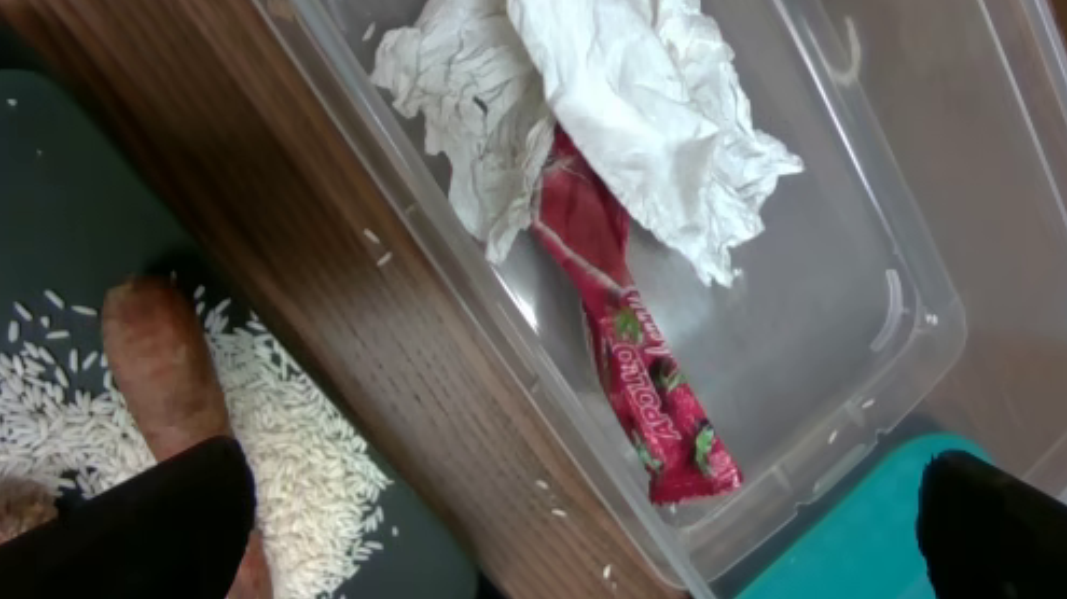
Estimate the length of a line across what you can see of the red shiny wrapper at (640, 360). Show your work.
Real size ≈ 12.5 cm
Opposite edges: (550, 153), (701, 499)
Apparent size = √((701 - 550)² + (499 - 153)²) = 378 px
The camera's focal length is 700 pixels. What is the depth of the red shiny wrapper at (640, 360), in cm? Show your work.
Distance = focal length · real size / apparent size = 700 · 12.5 / 378 = 23.1 cm
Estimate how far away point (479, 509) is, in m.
0.272
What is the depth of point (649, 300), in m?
0.288
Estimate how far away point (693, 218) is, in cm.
23.9
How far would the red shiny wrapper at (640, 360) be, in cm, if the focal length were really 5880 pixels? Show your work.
Distance = focal length · real size / apparent size = 5880 · 12.5 / 378 = 194.4 cm
